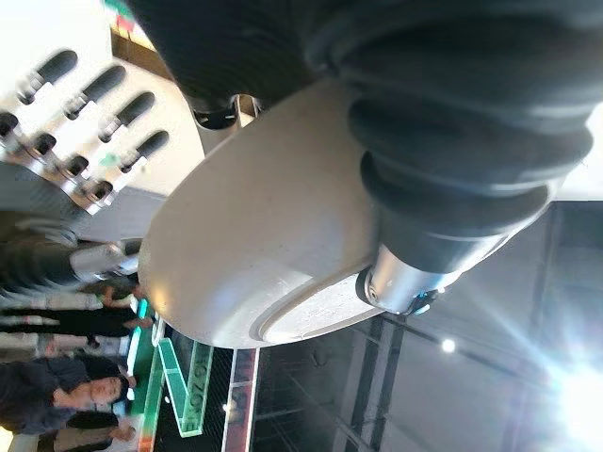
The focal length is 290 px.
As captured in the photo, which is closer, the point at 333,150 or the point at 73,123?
the point at 333,150

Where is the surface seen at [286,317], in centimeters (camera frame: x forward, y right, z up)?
(11.3, -0.8, -2.8)

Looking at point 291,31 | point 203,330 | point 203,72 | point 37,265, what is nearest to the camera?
point 291,31

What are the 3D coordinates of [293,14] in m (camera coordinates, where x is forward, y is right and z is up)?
(0.056, -0.003, 0.043)

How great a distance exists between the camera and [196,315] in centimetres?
11.2

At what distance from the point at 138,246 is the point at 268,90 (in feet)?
0.557

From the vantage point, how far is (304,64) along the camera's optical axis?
68mm

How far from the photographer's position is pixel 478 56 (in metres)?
0.044

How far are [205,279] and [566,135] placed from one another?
0.097 metres

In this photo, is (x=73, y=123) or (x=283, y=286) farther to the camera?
(x=73, y=123)

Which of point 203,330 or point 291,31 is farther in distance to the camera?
point 203,330

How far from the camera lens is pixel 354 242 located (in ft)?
0.271

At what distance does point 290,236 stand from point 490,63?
5.5cm

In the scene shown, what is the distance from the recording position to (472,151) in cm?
5.2

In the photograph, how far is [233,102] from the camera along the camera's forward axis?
102 mm

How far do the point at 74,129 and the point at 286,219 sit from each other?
8.77 inches

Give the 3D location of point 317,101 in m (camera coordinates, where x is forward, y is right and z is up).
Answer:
(0.069, 0.002, 0.033)

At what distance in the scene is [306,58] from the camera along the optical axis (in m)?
0.064

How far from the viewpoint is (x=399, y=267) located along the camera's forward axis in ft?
0.273

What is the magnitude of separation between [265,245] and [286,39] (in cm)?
4.9

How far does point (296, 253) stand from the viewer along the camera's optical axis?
0.277 ft

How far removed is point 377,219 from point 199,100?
0.227ft

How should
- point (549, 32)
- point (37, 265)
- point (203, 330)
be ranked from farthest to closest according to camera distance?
point (37, 265) > point (203, 330) > point (549, 32)
